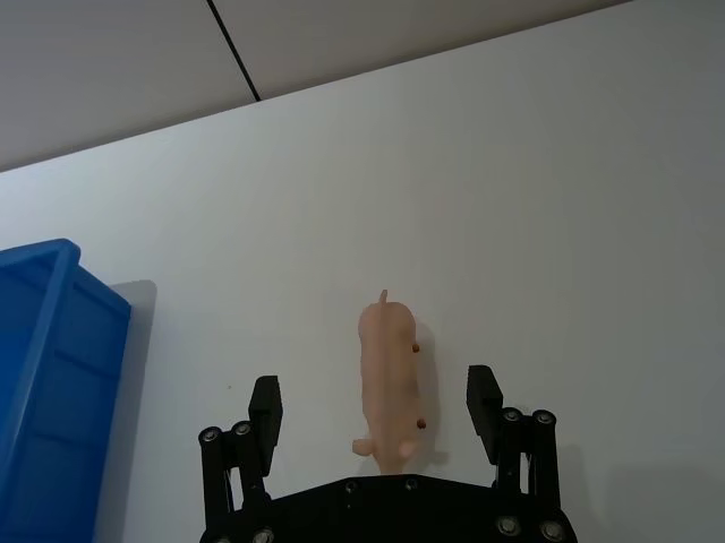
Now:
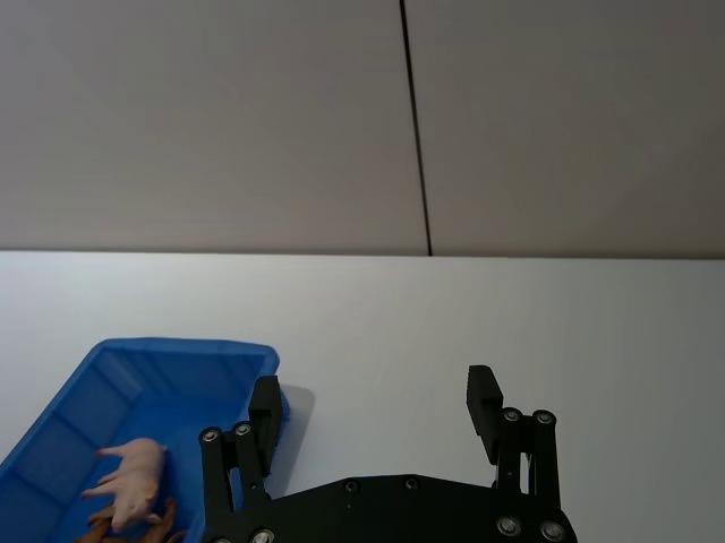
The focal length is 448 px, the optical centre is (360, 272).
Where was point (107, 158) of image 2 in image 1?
out of view
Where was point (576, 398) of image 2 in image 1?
[427, 199]
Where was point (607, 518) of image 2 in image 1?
[468, 301]
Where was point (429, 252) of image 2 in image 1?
[256, 97]
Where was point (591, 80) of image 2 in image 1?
out of view
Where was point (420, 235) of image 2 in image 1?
[239, 79]
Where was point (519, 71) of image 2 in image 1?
out of view
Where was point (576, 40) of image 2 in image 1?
out of view
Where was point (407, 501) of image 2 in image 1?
on the gripper
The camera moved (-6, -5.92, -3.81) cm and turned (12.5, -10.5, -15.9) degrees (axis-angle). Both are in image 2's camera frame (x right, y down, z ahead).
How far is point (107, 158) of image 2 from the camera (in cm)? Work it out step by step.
In image 1: out of view, so can't triangulate
Depth ≈ 54.2 cm
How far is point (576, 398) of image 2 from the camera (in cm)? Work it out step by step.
In image 1: (427, 199)
Lens distortion: small
Corrected for the turn = (427, 199) rotated by (-12.5, 10.5, 15.9) degrees = (517, 329)
Parallax in y = 329 − 398 = -69 px
Pixels from centre = 329 − 272 = 57 px
Depth = (focal length × move down − pixels from centre × move ahead) ÷ parallax = (448 × (-5.92) − 57 × (-3.81)) ÷ (-69) = (-2652.16 − (-217.17)) ÷ (-69) = -2434.99 ÷ (-69) = 35.3 cm
